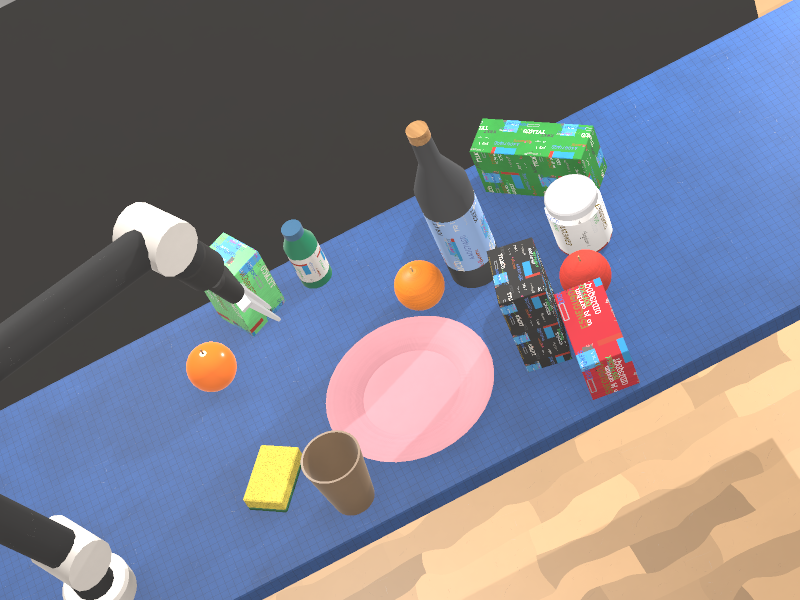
Input: How far apart are the point at (429,308) and the bottle near (451,211) in real space, point to point?
Output: 0.6 feet.
Input: How far into the scene is the plate near (411,388), counting from the camera?
Output: 9.3 feet.
Input: Work out whether the point at (269,348) or the point at (573,106) is the more distant one.
Output: The point at (573,106).
Input: Would you say the sponge near (273,478) sits under 4 feet away from the camera? (Y/N)
Output: N.
